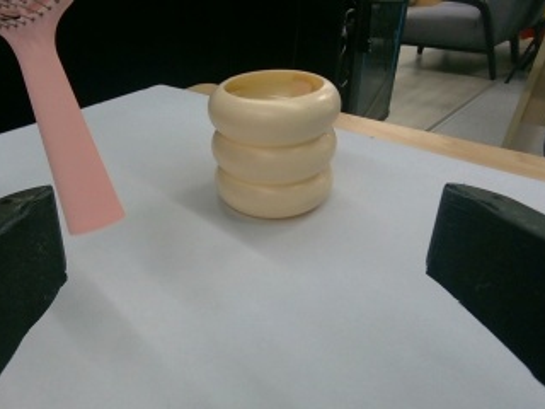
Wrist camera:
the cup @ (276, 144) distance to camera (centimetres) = 26.7
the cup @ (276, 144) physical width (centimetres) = 9.8
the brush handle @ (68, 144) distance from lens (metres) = 0.192
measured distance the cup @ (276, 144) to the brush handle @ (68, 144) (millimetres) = 142
